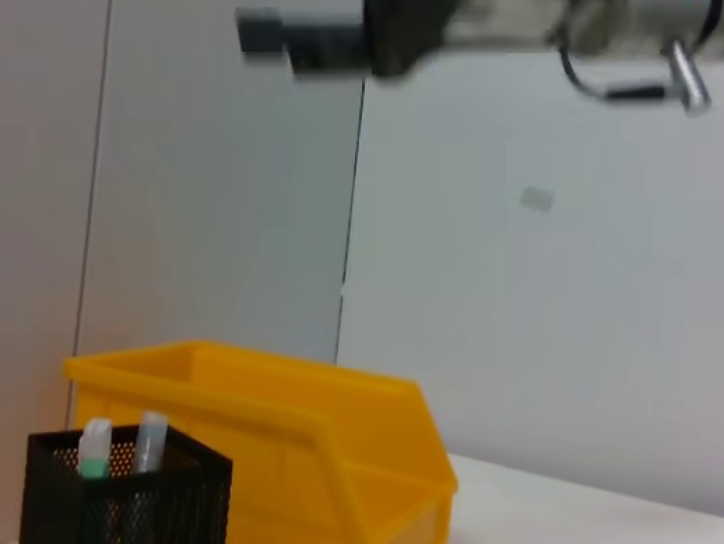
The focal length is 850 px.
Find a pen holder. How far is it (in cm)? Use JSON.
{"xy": [176, 502], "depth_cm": 37.3}
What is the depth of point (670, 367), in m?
0.795
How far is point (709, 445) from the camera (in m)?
0.780
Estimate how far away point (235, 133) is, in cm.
72.3
